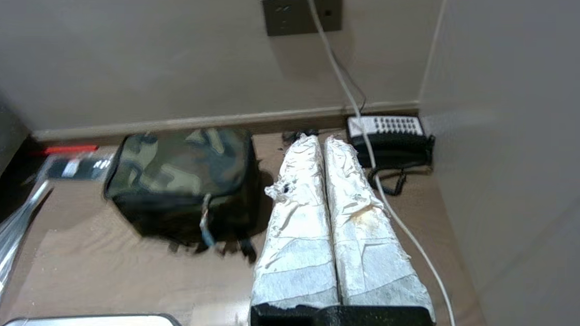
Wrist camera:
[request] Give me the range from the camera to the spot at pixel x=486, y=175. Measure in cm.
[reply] 59.6
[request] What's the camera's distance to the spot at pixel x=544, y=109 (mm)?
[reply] 437
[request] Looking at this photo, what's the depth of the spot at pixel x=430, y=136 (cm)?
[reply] 83.9
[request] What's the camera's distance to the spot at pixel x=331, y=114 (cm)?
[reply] 95.7
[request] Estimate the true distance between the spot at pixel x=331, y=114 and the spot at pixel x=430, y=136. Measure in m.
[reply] 0.273
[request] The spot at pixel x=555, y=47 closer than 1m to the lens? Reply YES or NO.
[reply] YES.
